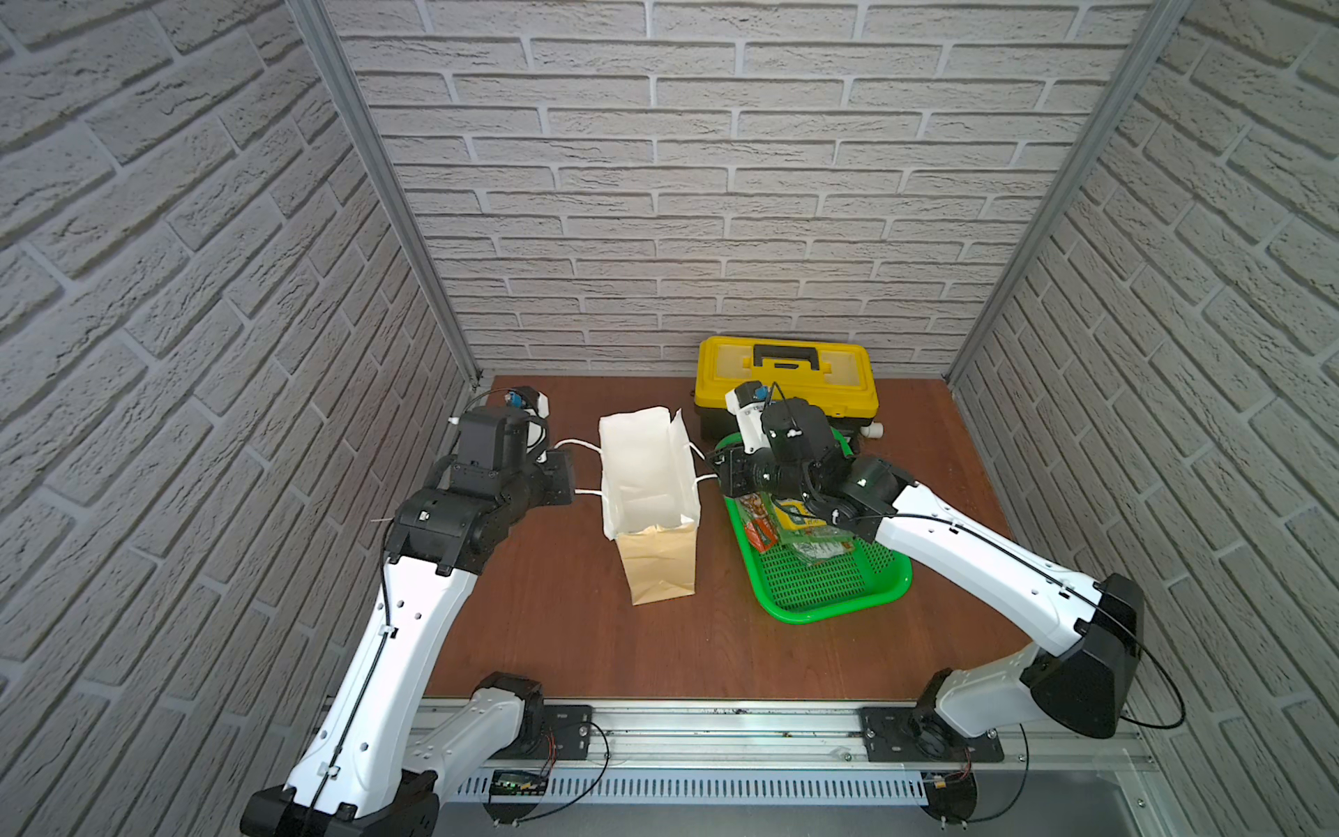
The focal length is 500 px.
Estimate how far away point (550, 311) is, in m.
1.128
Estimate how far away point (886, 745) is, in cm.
74.7
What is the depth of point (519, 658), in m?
0.825
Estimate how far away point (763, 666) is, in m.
0.821
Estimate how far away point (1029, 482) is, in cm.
99.7
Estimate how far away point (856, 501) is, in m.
0.514
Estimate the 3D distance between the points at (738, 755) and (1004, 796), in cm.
37.7
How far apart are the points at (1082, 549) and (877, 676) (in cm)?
41.7
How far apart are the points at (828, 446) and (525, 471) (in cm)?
34.0
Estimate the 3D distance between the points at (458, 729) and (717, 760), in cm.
38.5
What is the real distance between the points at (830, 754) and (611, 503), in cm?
49.1
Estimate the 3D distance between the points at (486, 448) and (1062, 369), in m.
0.978
